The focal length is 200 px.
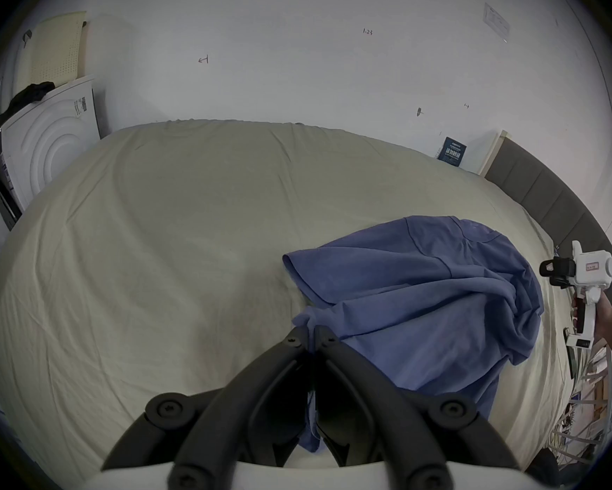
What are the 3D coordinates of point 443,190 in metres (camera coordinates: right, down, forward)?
(0.398, -0.157, 0.475)

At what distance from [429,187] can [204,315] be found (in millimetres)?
573

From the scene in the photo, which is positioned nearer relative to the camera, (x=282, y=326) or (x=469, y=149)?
(x=282, y=326)

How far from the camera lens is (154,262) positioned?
192mm

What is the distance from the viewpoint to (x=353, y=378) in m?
0.062

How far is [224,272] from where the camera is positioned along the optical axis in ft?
0.673

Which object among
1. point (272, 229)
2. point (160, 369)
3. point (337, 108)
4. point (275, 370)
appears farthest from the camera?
point (337, 108)

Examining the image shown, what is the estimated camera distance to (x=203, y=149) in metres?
0.407

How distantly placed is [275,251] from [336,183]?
8.23 inches

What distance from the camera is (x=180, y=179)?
0.308 metres

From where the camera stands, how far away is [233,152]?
1.352ft

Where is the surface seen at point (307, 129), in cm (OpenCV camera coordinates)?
(0.3, -40.9, 63.2)

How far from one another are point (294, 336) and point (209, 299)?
125 mm

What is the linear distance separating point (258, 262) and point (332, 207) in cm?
15.5

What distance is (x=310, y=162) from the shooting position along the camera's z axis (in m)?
0.425

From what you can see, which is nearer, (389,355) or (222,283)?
(389,355)

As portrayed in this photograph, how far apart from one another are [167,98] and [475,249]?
1.193 meters

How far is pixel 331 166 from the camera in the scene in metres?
0.424

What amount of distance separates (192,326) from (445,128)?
3.991 ft

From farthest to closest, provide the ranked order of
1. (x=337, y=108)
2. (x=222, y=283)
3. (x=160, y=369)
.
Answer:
(x=337, y=108) → (x=222, y=283) → (x=160, y=369)

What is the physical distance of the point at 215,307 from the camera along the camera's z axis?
0.580ft

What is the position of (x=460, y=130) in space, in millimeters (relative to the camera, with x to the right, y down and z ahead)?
(830, -613, 738)

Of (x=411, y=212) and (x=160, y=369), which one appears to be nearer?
(x=160, y=369)
